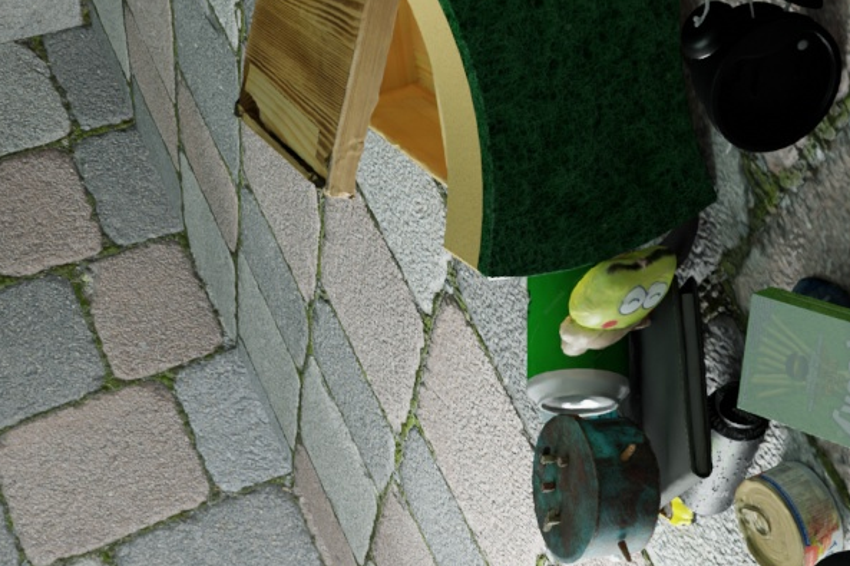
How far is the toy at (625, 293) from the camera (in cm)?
100.4
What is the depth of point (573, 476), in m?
1.241
